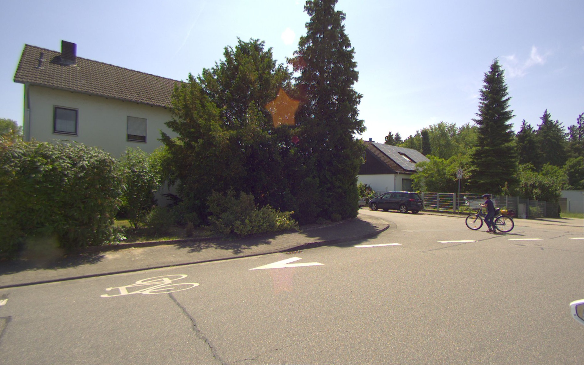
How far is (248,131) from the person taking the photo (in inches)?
387

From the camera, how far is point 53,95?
1416cm

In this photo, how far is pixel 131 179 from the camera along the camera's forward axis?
8.82 meters

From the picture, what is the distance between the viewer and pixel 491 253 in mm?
7284

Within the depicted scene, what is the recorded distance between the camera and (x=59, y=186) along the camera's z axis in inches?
241

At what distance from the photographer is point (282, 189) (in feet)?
41.1

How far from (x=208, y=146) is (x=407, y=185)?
28.3m

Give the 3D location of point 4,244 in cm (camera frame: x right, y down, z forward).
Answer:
(-549, 109, 568)

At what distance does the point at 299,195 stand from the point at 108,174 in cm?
614

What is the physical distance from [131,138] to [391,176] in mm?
24162

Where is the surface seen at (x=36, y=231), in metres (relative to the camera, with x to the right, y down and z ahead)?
(-5.01, 0.87, 5.81)

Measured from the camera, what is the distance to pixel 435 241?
29.2ft

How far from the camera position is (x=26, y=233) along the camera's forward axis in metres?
5.77

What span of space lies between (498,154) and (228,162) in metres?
26.7

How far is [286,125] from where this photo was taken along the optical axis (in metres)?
14.0

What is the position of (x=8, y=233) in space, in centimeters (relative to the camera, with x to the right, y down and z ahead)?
(-537, 88, 563)

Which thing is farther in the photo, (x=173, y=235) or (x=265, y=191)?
(x=265, y=191)

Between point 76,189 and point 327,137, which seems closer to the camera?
point 76,189

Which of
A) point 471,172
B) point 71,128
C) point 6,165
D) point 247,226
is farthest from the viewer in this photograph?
point 471,172

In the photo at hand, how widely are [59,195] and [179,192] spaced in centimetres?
568

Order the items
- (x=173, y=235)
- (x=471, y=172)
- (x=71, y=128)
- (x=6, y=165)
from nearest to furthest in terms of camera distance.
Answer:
1. (x=6, y=165)
2. (x=173, y=235)
3. (x=71, y=128)
4. (x=471, y=172)

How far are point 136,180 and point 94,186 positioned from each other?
86.5 inches

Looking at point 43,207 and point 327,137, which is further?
point 327,137
